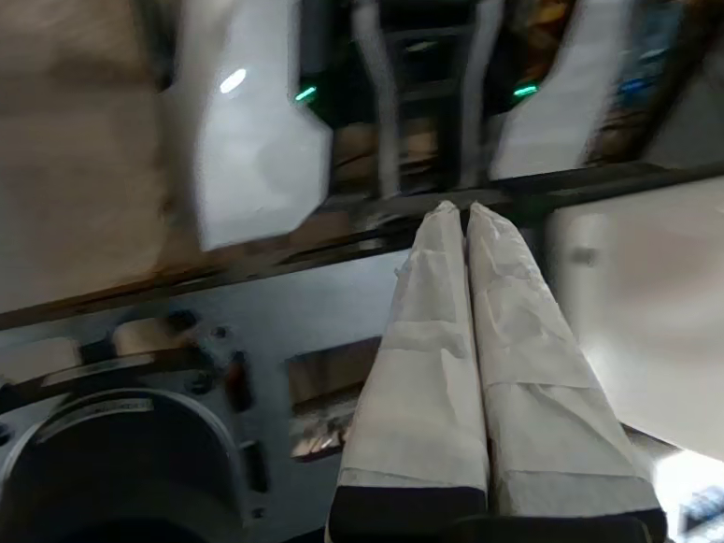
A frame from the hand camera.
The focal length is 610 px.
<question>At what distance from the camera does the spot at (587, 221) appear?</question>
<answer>About 0.321 m.</answer>
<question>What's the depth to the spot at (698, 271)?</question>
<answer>About 0.279 m.</answer>
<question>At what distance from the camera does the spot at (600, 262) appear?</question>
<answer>About 0.319 m.</answer>
